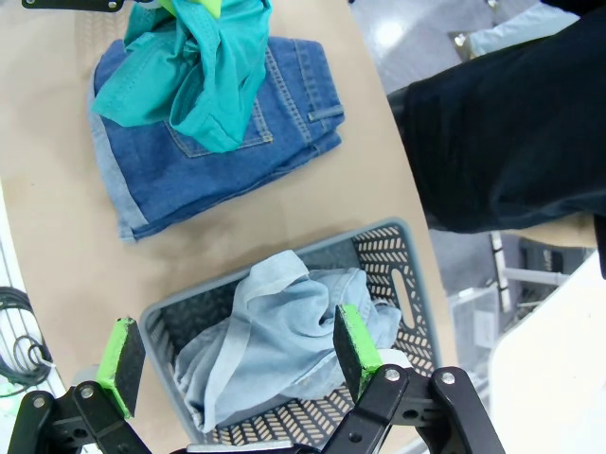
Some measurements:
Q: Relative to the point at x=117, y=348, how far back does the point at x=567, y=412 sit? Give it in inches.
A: Just about 24.6 inches.
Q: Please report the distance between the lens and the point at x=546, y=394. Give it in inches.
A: The point at x=546, y=394 sits about 26.5 inches away.
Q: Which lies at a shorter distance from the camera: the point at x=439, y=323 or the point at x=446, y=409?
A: That's the point at x=446, y=409.
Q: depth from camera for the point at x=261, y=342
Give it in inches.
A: Looks like 12.4 inches.
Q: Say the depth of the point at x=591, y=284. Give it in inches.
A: Approximately 28.9 inches.
